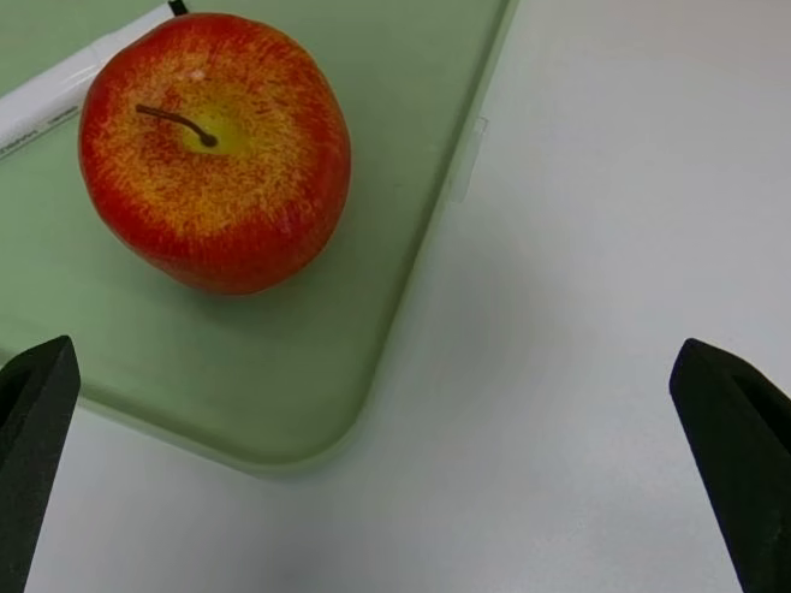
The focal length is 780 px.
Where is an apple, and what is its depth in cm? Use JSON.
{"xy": [215, 143], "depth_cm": 21.6}
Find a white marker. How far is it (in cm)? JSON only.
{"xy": [43, 101], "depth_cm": 27.8}
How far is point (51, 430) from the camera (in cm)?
11.0
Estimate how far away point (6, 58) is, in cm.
29.7
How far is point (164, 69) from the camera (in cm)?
21.0
